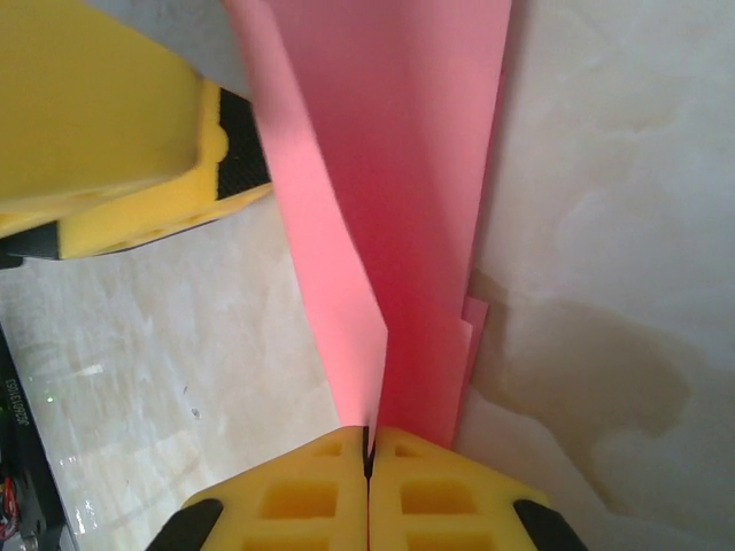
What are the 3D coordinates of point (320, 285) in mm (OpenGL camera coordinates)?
(-11, -1, -110)

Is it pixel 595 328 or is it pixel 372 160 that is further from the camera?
pixel 372 160

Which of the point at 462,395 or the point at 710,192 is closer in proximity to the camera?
the point at 710,192

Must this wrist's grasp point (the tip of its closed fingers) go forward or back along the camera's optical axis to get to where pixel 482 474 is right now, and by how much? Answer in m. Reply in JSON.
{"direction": "back", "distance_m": 0.023}

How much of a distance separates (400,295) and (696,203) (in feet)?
0.17

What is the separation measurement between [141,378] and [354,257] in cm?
13.5

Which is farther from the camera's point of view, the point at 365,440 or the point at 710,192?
the point at 365,440

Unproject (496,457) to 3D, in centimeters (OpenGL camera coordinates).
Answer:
(2.5, -3.4, -8.6)

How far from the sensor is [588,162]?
0.236 feet

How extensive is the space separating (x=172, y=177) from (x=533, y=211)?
0.192 ft

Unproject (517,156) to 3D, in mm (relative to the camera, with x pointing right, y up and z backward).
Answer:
(26, 22, -79)

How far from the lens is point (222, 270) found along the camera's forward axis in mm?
143

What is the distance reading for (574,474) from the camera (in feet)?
0.25

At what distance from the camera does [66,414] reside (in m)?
0.26

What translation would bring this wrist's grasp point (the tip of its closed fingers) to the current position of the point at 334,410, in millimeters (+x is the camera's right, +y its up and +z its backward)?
(-9, 3, -20)

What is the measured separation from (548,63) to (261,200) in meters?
0.08

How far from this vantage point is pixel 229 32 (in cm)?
13.2

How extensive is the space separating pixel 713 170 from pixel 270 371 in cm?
11.0

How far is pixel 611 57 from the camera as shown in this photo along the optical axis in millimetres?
69

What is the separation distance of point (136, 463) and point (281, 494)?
0.538ft

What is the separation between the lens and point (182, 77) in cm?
6.1

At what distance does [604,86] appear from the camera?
0.07m

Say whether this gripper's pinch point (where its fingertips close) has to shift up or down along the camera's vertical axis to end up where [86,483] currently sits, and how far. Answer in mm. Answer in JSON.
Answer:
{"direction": "down", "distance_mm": 77}

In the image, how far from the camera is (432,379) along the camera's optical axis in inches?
3.60

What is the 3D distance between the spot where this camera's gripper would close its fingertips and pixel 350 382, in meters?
0.02
